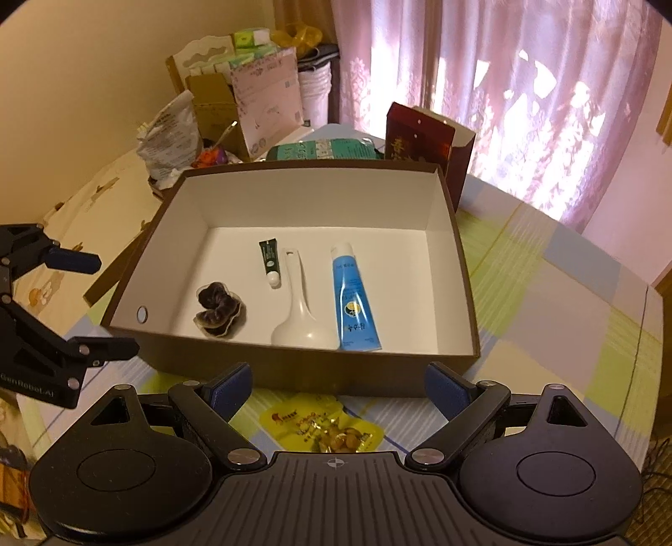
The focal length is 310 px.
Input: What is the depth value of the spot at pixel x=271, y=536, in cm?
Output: 3.6 cm.
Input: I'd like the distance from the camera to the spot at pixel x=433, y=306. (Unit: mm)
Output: 364 mm.
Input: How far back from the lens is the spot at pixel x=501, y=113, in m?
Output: 1.056 m.
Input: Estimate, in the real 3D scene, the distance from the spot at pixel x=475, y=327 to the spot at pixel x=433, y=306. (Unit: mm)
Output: 141 mm.
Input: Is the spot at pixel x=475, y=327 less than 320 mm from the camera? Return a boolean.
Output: True
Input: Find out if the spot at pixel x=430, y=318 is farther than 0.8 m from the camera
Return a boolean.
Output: False
